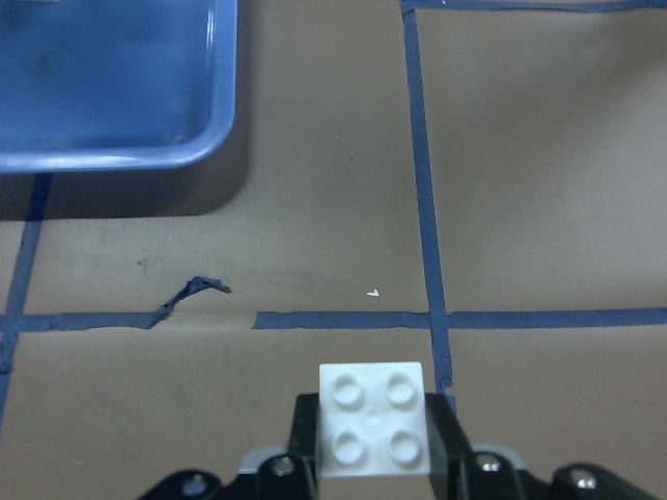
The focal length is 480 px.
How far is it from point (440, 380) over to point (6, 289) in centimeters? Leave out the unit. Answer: 25.1
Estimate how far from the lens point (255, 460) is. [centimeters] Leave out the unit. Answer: 11.6
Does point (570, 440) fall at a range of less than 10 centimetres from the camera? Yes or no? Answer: no
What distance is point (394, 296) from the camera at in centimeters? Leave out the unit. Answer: 28.1
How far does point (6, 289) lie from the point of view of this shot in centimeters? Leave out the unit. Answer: 27.4
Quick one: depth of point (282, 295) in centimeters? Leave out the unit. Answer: 27.9
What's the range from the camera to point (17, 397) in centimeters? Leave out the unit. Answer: 25.3
